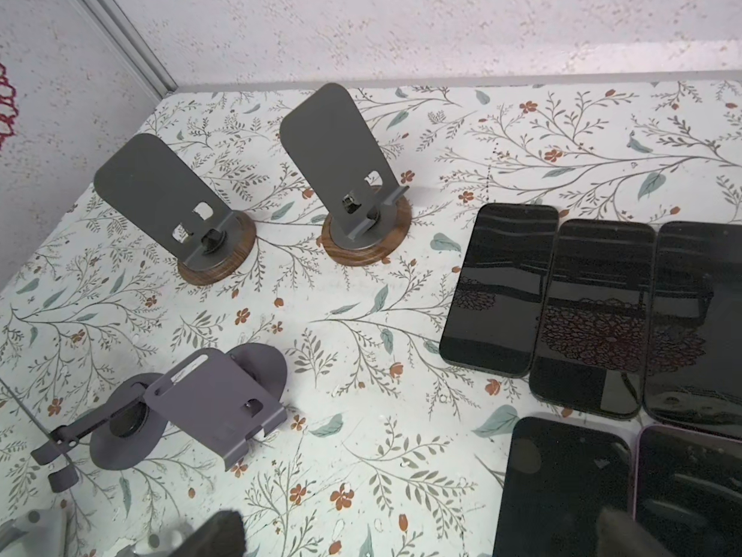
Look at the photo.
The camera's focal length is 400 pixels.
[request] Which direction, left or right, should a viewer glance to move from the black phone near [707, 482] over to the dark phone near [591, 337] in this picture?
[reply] Left.
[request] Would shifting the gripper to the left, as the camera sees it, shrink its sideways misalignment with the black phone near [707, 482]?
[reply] No.
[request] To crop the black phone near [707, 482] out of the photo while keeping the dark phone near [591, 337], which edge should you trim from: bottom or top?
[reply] Bottom.
